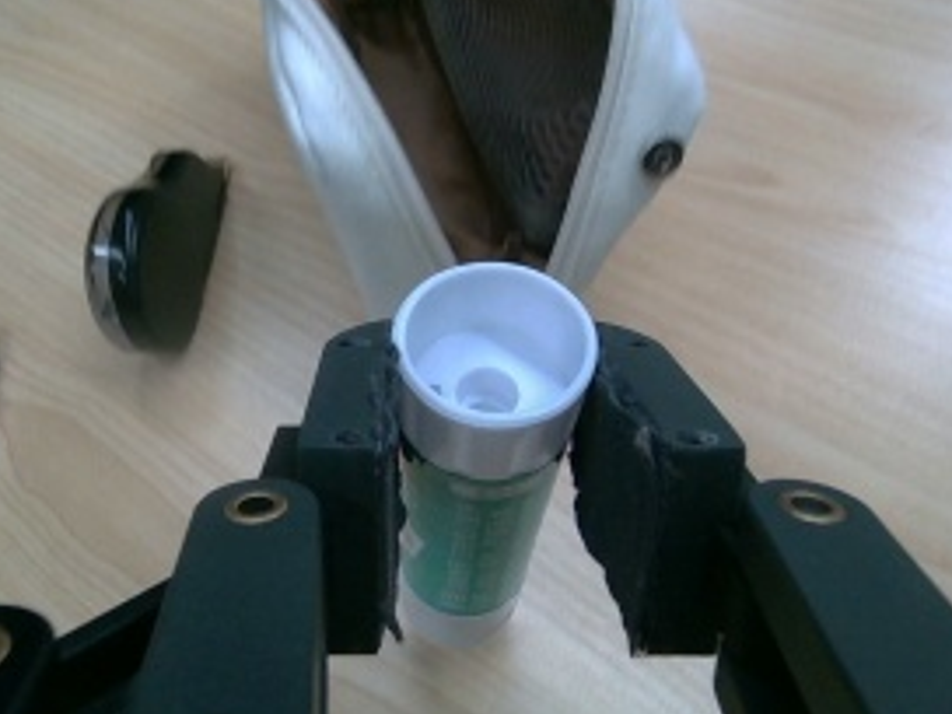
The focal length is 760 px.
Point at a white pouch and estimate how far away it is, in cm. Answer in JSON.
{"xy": [491, 82], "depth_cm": 21.7}
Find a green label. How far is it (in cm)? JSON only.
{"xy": [470, 530], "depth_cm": 11.1}
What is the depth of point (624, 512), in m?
0.08
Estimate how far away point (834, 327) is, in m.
0.23
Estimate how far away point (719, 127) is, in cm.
28.9
